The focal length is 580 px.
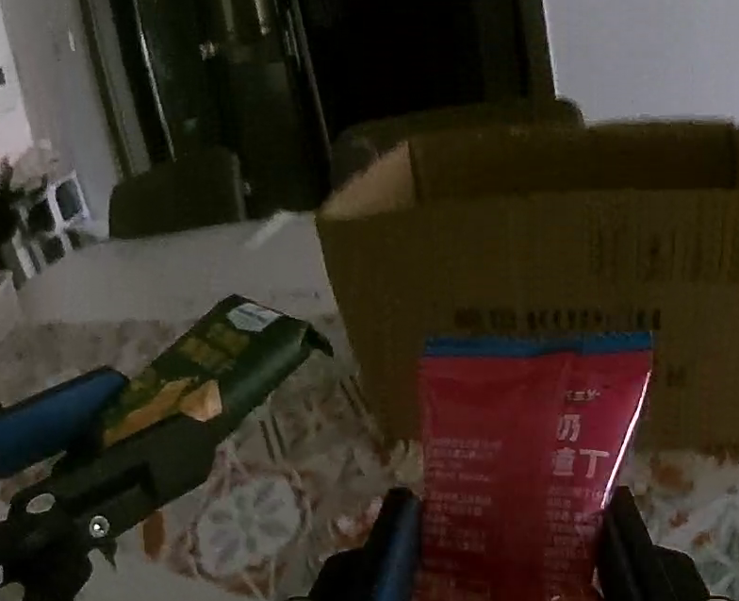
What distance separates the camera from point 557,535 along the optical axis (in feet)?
0.31

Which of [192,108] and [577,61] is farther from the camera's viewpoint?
[192,108]

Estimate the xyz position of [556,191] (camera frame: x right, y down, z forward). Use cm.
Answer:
(12.3, -7.5, 37.3)

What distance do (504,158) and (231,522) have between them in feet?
0.96

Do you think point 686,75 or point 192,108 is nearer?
point 686,75

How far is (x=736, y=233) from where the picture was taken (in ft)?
0.68

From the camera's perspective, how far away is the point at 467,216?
0.26 metres

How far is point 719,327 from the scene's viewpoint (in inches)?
9.05

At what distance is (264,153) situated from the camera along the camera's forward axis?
6.229 feet

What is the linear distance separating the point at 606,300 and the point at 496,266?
5.3 centimetres

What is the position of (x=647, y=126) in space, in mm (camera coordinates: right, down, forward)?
(171, -115, 329)

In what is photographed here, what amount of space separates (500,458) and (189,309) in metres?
0.60

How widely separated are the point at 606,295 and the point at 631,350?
148 mm

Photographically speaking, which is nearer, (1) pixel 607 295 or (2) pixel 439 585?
(2) pixel 439 585

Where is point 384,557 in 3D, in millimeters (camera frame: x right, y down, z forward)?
(1, 41, 87)

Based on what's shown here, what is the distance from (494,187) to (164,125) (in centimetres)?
188.4

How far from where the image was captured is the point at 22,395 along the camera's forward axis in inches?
23.51

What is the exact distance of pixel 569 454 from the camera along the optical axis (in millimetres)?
99

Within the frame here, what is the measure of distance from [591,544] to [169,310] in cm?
65.1

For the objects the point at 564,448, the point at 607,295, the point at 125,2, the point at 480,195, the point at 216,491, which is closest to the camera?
the point at 564,448

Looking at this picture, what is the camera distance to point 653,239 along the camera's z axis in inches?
8.82

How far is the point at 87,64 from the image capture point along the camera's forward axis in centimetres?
184.7

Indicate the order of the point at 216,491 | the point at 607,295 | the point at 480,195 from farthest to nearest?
1. the point at 480,195
2. the point at 216,491
3. the point at 607,295
